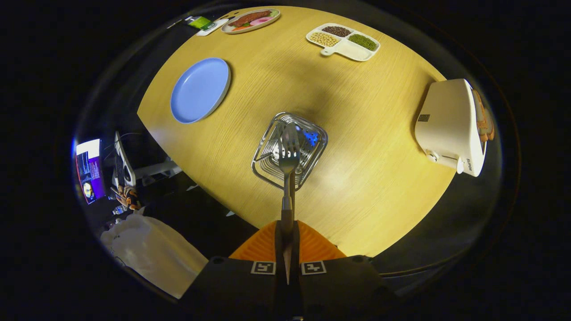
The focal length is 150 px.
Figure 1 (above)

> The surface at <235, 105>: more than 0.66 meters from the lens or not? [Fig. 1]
no
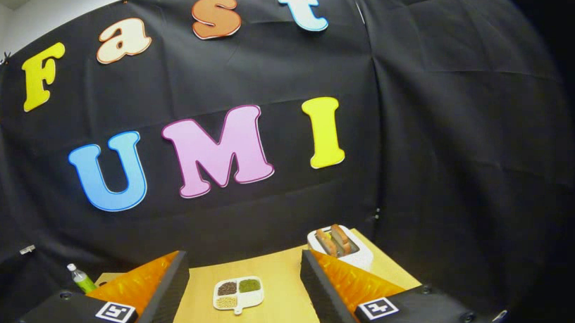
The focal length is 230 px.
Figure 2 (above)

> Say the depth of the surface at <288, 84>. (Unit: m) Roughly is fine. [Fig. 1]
0.25
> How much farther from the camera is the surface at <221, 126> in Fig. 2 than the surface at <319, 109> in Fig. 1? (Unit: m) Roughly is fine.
0.52
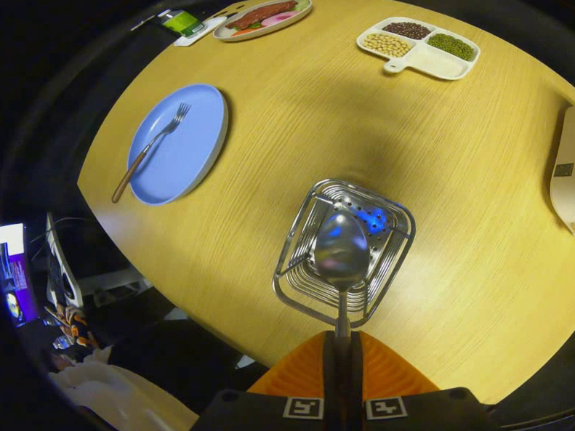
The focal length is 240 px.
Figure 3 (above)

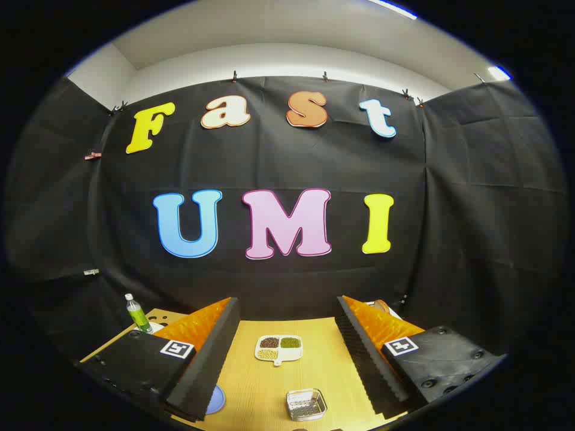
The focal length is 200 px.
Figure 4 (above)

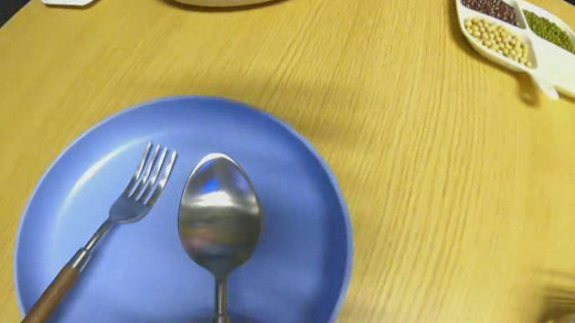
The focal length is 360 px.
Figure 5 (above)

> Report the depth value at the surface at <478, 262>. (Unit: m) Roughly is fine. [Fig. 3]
0.20
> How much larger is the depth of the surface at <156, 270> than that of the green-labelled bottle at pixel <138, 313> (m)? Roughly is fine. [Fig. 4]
0.27
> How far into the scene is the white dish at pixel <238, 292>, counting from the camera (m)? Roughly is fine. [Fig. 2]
0.59
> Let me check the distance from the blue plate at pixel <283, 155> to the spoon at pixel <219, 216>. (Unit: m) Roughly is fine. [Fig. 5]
0.07
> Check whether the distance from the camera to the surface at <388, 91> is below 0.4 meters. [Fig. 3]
yes
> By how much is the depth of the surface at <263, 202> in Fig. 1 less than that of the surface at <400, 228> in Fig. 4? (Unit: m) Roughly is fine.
0.53
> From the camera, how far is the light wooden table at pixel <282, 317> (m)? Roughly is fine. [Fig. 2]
0.48
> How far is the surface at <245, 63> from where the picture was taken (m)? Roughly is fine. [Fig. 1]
0.25
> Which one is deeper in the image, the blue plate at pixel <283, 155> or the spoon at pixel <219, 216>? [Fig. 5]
blue plate
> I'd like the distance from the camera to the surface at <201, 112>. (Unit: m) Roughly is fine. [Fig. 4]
0.75
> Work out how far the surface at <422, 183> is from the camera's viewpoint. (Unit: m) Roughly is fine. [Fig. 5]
0.22
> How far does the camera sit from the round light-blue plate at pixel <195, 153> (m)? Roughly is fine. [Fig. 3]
0.31
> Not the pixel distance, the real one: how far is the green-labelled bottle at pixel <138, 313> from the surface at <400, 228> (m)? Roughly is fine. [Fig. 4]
1.23
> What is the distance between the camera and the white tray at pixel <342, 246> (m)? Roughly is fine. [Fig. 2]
0.51
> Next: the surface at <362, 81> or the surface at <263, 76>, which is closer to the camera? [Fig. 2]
surface at <263, 76>
